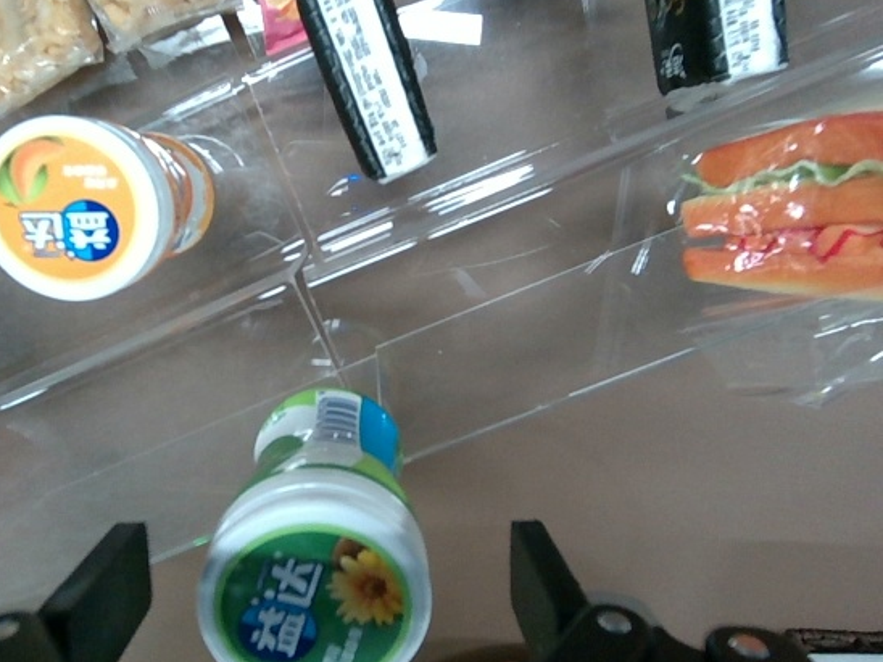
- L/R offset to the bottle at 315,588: 0.4 cm to the left
